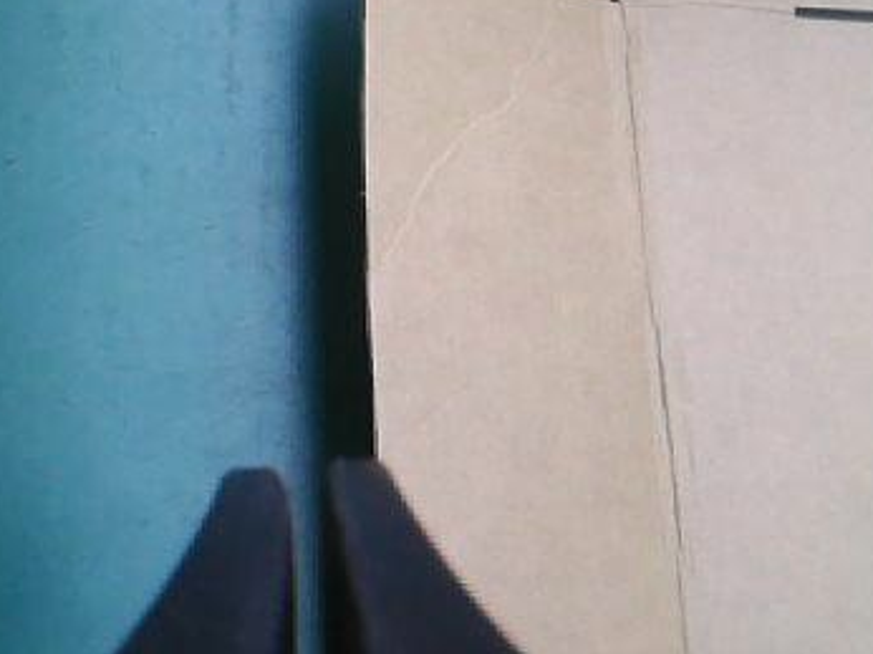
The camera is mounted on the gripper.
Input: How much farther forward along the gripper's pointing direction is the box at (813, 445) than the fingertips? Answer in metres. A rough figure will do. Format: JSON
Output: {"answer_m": 0.21}
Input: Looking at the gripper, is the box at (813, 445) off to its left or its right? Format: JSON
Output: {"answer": "right"}
